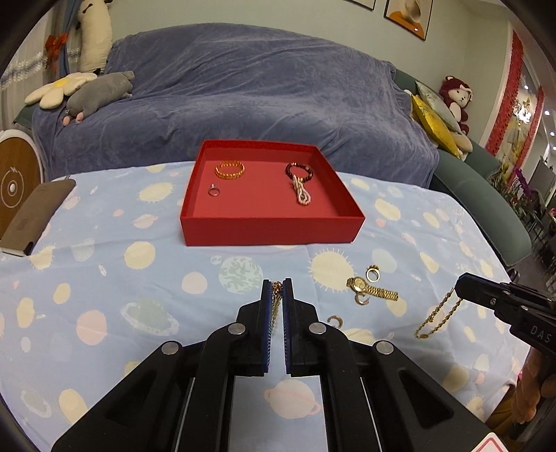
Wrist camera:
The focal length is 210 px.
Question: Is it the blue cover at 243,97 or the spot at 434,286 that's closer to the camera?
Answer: The spot at 434,286

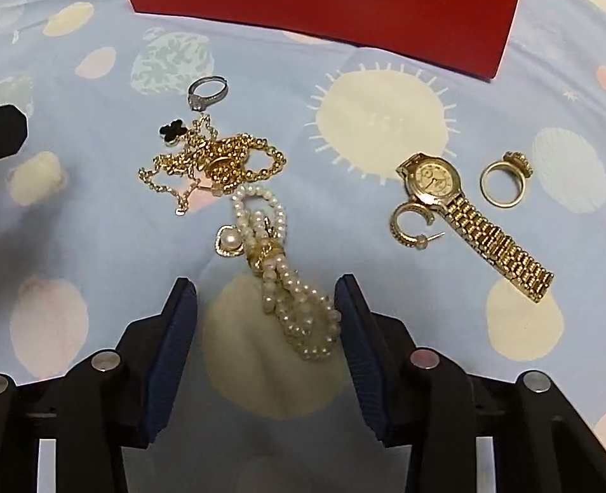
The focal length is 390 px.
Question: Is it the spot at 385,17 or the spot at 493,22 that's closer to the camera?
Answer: The spot at 493,22

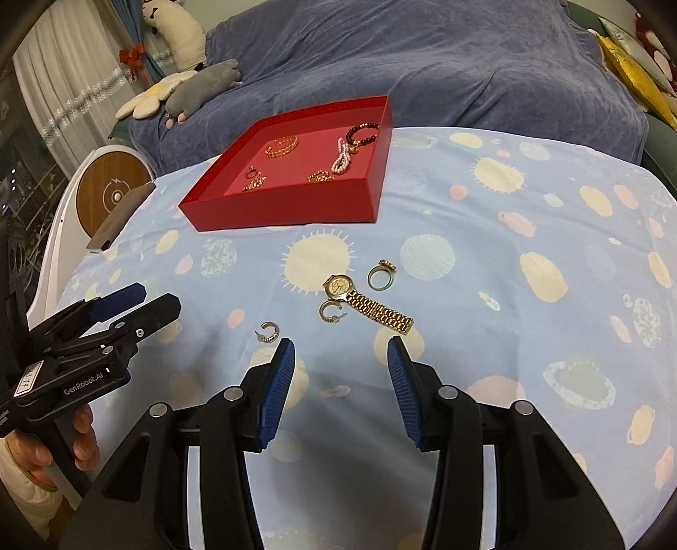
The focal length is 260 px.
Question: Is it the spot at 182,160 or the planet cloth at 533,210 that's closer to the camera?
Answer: The planet cloth at 533,210

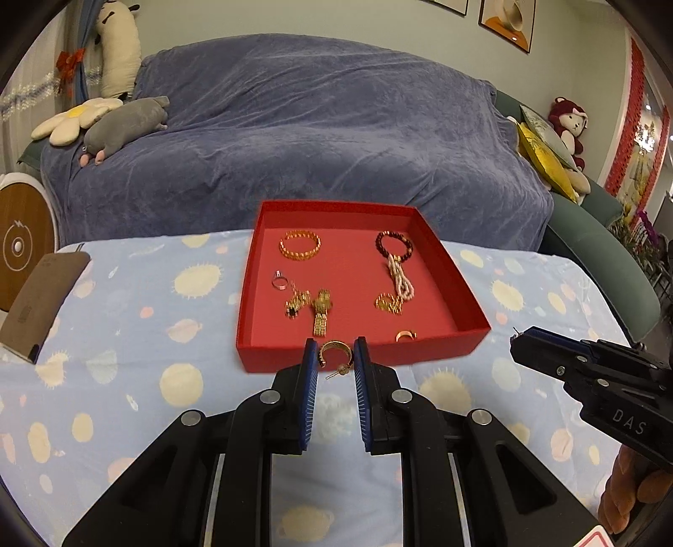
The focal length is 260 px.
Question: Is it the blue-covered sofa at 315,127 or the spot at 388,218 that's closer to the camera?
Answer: The spot at 388,218

